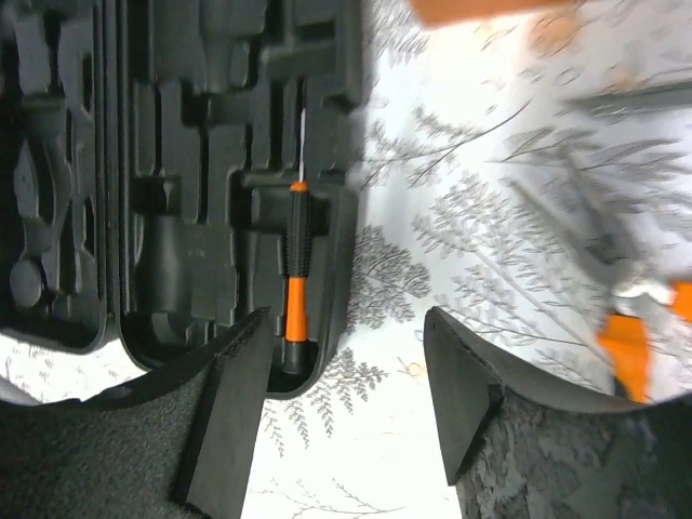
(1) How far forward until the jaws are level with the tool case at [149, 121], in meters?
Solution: 0.135
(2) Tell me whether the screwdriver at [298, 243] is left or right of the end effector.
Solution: left
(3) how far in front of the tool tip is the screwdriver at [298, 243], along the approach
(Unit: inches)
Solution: 2.3
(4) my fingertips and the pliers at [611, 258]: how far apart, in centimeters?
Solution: 10.9
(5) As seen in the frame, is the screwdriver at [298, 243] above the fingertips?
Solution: yes
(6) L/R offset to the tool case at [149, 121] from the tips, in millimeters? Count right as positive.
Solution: -115
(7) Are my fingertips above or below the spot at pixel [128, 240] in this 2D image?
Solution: below
